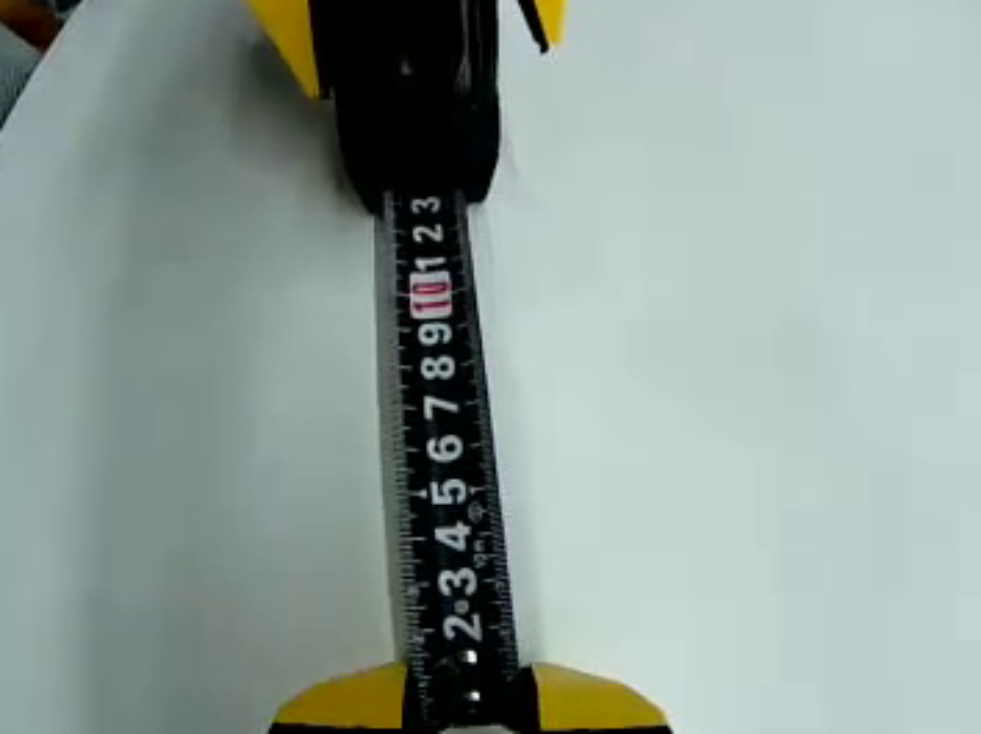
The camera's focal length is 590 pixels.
Question: With the gripper opened to 0.05 metres, will the tape measure fit between the fingers?
A: No
B: Yes
Answer: B: Yes

